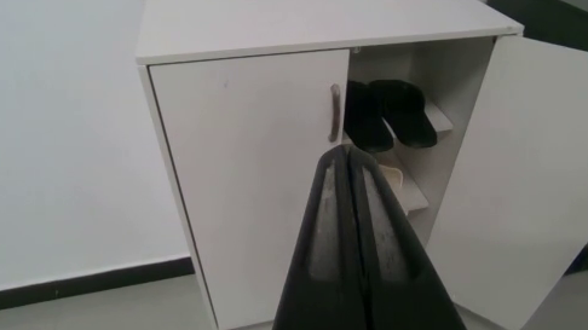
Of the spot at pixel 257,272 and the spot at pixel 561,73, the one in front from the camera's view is the spot at pixel 561,73.
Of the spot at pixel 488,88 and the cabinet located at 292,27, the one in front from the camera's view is the cabinet located at 292,27.
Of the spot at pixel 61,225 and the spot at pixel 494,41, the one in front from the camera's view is the spot at pixel 494,41.
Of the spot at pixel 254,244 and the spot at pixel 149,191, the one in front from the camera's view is the spot at pixel 254,244.
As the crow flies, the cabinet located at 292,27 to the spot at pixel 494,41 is 322 mm.
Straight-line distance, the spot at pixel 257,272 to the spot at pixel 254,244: 91 mm.
